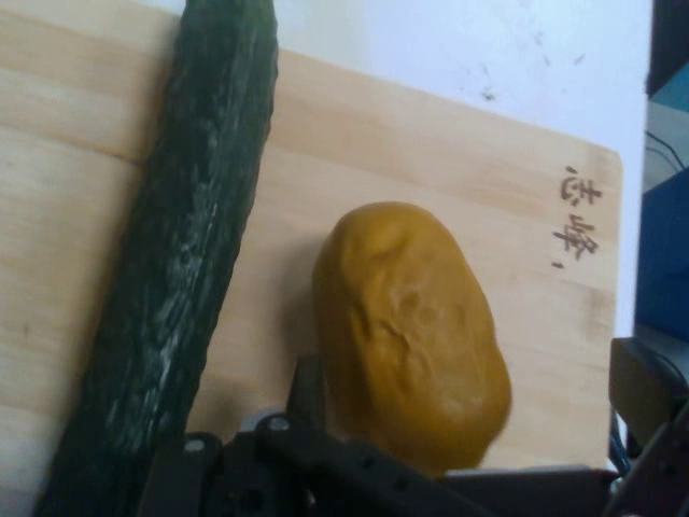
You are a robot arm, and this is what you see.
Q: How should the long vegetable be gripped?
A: Grip it gently around the middle so it doesn't bruise or snap.
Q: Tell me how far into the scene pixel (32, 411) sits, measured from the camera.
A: It's roughly 21.7 centimetres from the lens.
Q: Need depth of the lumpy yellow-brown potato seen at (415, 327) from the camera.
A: Close to 20.1 centimetres.
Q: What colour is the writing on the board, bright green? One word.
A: Brown
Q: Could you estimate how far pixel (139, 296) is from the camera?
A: Estimated at 20.1 centimetres.
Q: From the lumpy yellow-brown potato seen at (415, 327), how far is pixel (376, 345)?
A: They're about 1.3 centimetres apart.
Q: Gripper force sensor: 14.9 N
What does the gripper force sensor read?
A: The gripper force sensor reads 14.9 N.
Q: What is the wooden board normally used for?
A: It is normally used as a surface for cutting food.
